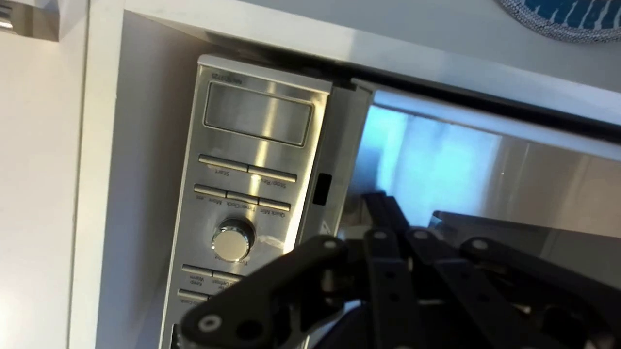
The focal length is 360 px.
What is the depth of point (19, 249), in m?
0.239
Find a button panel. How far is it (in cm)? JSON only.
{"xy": [256, 114], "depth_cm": 22.9}
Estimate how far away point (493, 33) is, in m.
0.569
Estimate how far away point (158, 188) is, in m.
0.297
